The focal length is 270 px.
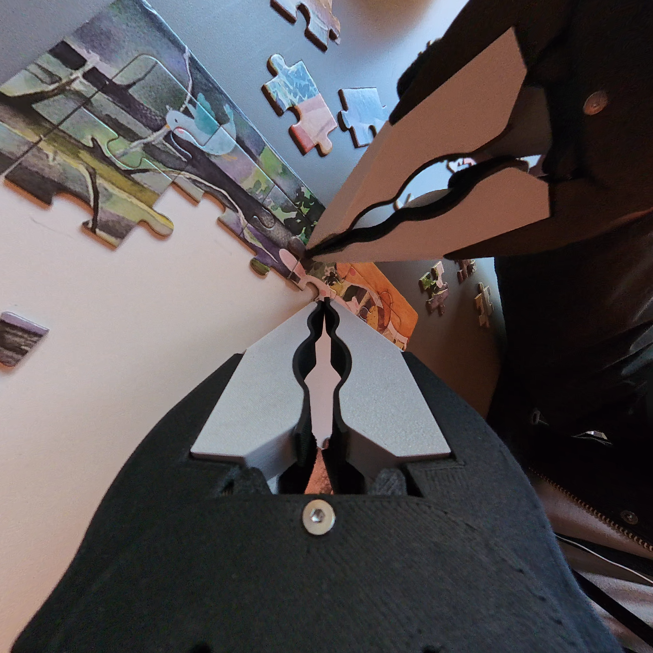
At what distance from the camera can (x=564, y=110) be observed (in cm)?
9.4

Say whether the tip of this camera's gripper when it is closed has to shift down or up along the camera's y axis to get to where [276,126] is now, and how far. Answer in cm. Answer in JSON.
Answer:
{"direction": "up", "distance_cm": 8.5}

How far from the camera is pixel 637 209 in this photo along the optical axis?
0.332 ft

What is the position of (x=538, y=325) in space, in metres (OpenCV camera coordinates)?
(0.190, 0.000, 0.245)

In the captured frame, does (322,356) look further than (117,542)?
Yes

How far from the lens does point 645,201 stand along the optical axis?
99mm

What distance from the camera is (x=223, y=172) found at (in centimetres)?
12.1

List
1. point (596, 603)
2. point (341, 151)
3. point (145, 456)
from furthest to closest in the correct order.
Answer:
point (596, 603)
point (341, 151)
point (145, 456)

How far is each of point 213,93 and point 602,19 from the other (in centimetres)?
13.3

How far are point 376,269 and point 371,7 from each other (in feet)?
0.53

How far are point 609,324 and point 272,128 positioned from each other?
10.93 inches

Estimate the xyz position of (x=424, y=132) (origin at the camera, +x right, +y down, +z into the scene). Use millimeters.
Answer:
(35, -70, 99)

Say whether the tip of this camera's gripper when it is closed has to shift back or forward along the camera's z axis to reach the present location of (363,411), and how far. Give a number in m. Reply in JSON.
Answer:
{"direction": "back", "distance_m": 0.078}

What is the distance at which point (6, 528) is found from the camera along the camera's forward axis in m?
0.09

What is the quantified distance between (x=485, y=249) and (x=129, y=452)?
165mm

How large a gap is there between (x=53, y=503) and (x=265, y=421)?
0.08 meters

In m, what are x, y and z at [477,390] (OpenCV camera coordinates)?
(0.157, 0.067, 0.285)

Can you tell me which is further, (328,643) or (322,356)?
(322,356)

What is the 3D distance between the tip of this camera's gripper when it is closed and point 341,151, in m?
0.09

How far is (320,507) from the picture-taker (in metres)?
0.05

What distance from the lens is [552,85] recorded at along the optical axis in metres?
0.09

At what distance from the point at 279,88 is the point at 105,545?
18.0cm

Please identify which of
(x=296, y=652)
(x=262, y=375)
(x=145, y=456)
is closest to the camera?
(x=296, y=652)

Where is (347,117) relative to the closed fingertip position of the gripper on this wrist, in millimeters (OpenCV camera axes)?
(13, -109, 8)

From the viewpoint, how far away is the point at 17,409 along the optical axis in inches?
3.36

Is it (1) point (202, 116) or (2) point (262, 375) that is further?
(1) point (202, 116)

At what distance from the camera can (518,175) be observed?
0.10 metres
